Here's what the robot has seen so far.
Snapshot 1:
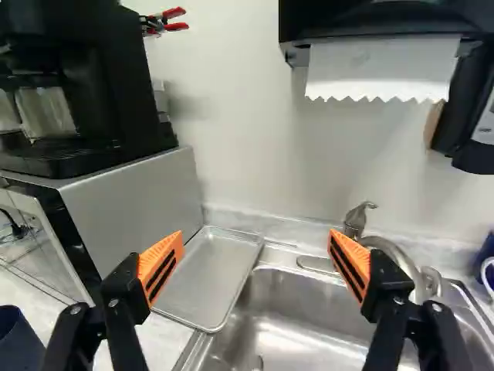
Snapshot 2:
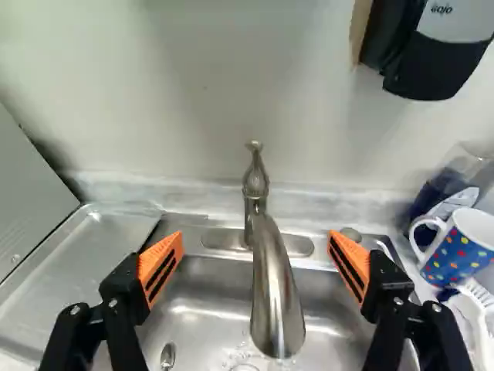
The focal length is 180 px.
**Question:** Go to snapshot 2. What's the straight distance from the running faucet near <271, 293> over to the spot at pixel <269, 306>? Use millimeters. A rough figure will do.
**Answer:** That's roughly 10 mm.

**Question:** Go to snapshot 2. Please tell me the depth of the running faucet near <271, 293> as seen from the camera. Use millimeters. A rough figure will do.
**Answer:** Roughly 164 mm.

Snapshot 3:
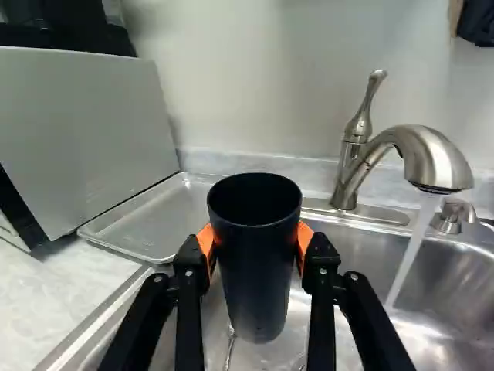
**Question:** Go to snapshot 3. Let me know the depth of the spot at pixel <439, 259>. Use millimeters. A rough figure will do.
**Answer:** 335 mm.

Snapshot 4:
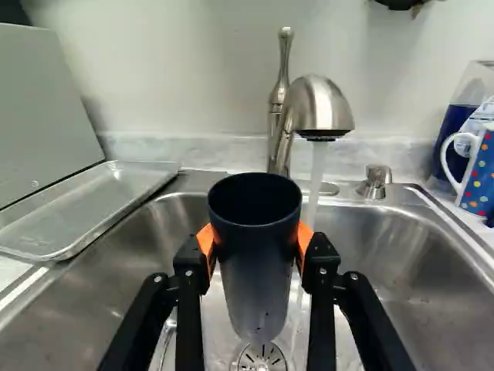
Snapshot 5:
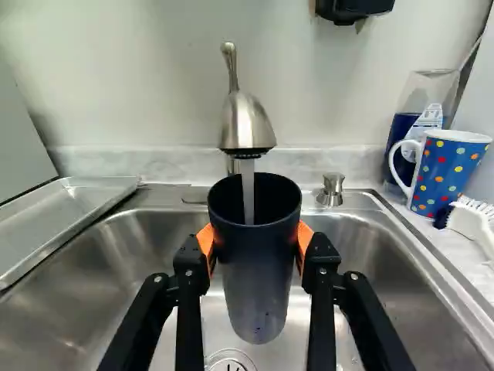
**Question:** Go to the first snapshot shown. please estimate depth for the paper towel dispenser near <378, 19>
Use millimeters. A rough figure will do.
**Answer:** The camera is 239 mm from the paper towel dispenser near <378, 19>.

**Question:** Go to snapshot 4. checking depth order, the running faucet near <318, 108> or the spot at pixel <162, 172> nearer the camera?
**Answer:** It looks like the running faucet near <318, 108> is nearer.

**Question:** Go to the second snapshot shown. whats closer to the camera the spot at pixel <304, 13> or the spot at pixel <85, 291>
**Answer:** Closer: the spot at pixel <304, 13>

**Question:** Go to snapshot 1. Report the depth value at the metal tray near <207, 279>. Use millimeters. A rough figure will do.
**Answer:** About 489 mm from the camera.

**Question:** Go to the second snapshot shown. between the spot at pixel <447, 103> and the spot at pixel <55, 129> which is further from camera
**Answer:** My answer is the spot at pixel <55, 129>.

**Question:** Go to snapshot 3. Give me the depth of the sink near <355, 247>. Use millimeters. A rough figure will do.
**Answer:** Maybe 387 mm.

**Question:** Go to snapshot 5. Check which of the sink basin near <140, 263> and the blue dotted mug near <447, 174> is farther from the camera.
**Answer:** The sink basin sits farther back.

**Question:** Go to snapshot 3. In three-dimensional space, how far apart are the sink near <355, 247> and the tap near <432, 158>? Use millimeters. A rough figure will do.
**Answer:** About 270 mm, straight-line.

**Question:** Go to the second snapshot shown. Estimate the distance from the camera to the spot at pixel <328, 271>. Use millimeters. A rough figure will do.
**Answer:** It's about 382 mm away.

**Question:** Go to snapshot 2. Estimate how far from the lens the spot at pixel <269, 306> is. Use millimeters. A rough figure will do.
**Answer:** Looks like 162 mm.

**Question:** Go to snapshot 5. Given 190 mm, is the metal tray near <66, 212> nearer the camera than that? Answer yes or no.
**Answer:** no

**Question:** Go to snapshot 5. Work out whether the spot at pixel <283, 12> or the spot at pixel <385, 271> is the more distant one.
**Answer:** The more distant is the spot at pixel <283, 12>.

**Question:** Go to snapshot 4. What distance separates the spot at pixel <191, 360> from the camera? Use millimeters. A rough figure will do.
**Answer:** About 79 mm.

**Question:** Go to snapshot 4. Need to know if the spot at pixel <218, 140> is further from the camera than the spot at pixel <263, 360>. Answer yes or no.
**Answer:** yes

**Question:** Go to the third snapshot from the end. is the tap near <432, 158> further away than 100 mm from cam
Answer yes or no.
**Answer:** yes

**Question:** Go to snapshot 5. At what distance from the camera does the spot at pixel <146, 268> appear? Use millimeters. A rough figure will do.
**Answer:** 409 mm.

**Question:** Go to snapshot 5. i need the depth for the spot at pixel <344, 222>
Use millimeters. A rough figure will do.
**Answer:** The depth is 343 mm.

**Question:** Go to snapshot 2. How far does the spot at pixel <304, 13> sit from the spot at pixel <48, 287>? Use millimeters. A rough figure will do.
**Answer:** Straight line: 647 mm.

